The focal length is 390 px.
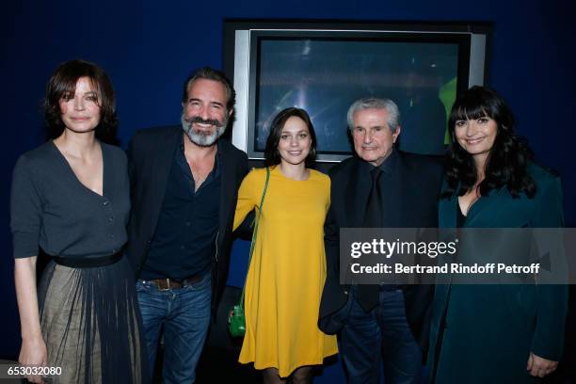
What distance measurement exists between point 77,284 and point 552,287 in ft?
6.61

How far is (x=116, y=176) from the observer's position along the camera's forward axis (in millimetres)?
1823

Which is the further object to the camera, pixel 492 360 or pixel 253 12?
pixel 253 12

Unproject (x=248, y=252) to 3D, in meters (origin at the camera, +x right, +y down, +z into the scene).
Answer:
(-0.31, 0.47, 3.01)

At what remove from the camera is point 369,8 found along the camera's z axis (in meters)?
2.75

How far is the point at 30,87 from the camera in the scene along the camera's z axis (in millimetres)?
3027

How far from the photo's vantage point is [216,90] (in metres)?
2.19

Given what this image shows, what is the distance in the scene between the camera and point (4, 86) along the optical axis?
10.0 feet

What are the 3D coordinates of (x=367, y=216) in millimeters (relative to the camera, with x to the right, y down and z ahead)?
(430, 130, 2107)

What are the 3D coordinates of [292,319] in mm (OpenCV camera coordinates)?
(23, 693, 2121)

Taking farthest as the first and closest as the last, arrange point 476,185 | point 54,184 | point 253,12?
point 253,12 > point 476,185 > point 54,184

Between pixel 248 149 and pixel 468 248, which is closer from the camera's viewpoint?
pixel 468 248

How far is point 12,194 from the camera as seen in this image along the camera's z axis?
1.54m

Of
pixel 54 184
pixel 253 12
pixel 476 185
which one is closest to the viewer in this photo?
pixel 54 184

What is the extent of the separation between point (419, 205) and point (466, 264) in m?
0.39

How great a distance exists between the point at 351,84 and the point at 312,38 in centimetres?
43

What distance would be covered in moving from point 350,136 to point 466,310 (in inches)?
57.4

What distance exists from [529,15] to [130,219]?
293 centimetres

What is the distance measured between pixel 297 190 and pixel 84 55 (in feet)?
6.68

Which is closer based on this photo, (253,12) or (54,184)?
(54,184)

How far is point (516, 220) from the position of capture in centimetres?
172

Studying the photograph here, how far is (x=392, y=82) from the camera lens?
2758 millimetres

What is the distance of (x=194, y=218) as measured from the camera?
2117 millimetres
